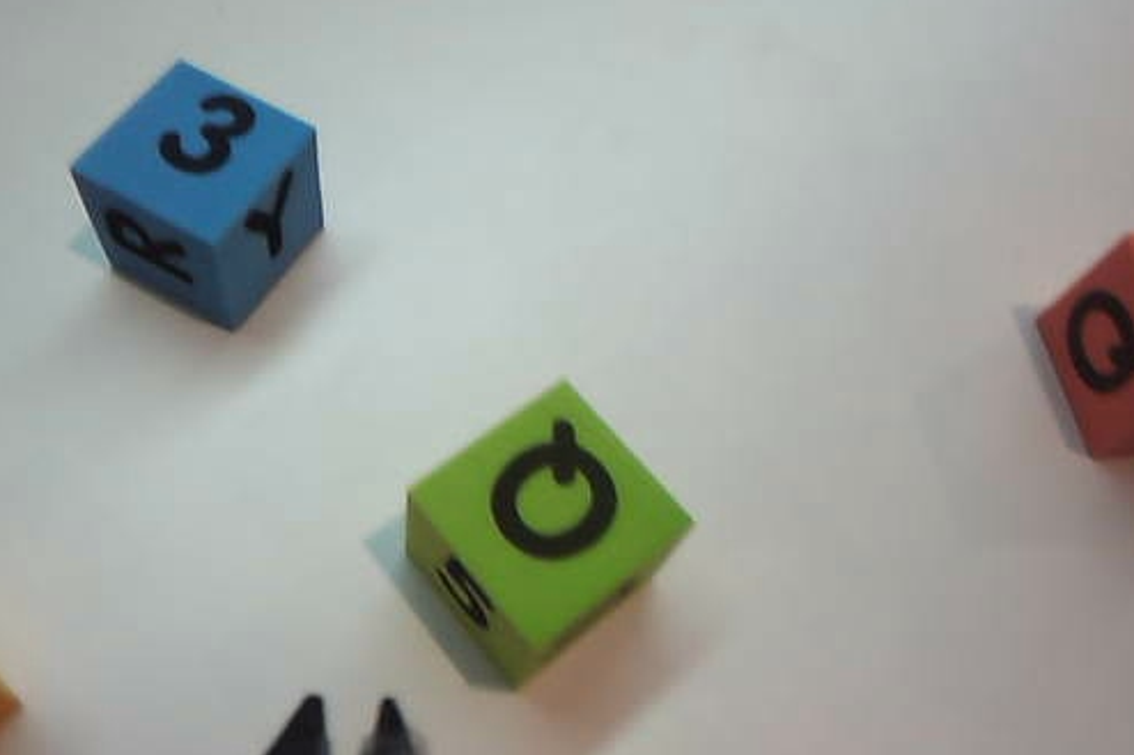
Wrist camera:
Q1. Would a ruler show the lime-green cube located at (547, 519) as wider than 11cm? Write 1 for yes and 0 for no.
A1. 0

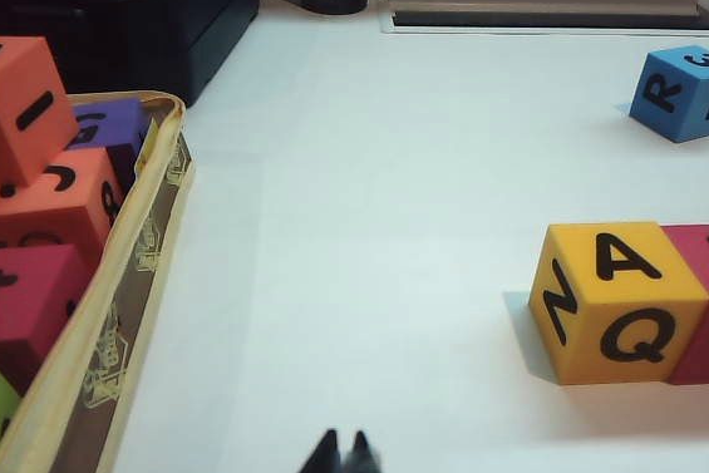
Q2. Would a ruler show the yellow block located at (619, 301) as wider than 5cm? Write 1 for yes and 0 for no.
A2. 1

